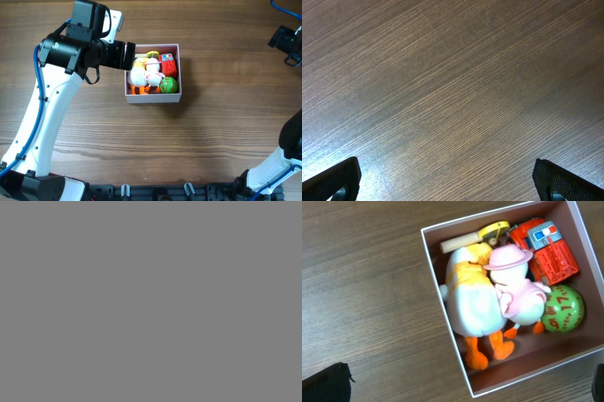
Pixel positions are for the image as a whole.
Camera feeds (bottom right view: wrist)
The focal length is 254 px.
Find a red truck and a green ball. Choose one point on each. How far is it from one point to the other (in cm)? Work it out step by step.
Red truck: at (550, 251), depth ≈ 31.7 cm
Green ball: at (561, 307), depth ≈ 31.7 cm
Offset in the image plane ≈ 7.3 cm
Depth offset = 31.7 - 31.7 = 0.0 cm
Total distance = √(offset in the image plane² + depth offset²) = √(7.3² + 0.0²) = 7.3 cm
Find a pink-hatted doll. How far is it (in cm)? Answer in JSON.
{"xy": [515, 286], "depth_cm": 31.4}
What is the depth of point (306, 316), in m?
0.338
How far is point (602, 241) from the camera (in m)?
0.406
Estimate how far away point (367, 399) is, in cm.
33.5
